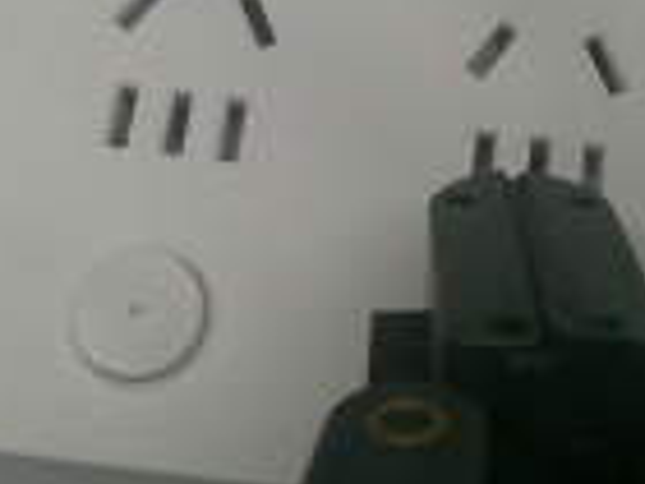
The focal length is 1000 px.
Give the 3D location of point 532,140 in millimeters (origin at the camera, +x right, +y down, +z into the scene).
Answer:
(24, -12, 114)

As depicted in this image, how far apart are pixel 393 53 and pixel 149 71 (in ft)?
0.09

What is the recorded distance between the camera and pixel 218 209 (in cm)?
11.3

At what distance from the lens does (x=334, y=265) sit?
0.365 feet

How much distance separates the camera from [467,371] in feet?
0.25

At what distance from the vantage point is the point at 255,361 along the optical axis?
0.358 ft

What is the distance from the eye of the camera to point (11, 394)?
109 mm

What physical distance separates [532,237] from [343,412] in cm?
2.5

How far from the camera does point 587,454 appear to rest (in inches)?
2.90

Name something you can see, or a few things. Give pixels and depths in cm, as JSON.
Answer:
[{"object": "strip", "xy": [2, 218], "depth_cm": 11.3}]

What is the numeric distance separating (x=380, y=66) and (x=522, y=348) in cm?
5.2

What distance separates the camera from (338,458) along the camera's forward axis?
0.07 metres

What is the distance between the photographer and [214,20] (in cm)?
11.8

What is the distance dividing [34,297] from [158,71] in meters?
0.03

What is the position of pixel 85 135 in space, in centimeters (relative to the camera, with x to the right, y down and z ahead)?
(-2.6, -1.2, 11.5)
